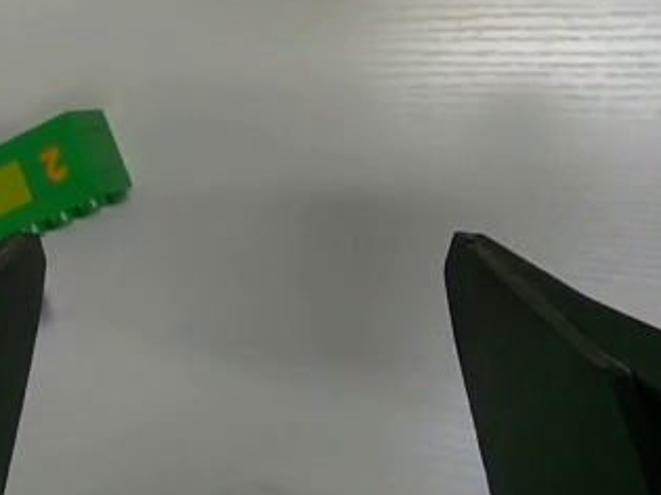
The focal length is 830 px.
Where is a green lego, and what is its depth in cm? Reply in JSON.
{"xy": [55, 173], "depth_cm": 35.2}
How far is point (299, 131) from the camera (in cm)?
35.1
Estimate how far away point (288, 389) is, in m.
0.358
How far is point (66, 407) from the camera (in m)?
0.390
